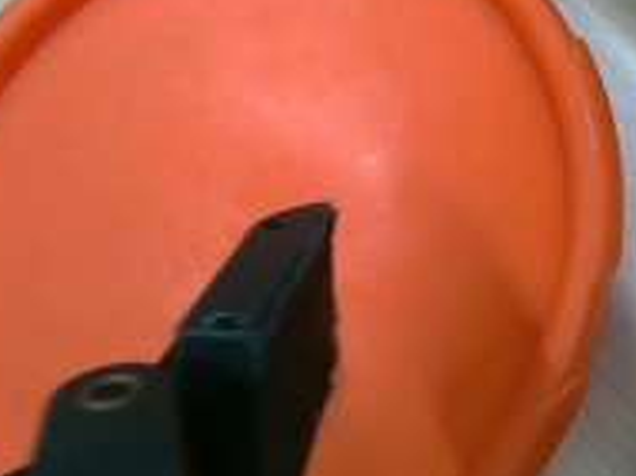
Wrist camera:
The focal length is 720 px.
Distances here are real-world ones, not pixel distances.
dist point (81, 144) to point (437, 394)? Reply in plain English.
About 0.10 meters apart.
How much distance separates the camera from point (274, 397)? Reply in plain English.
The camera is 0.07 meters from point (274, 397).
What's farther from the viewpoint: point (81, 144) or point (597, 257)? Reply in plain English.
It would be point (81, 144).
If I'm looking through this camera, how far away is point (101, 424)? Reply in plain English.
It's roughly 0.07 meters from the lens.
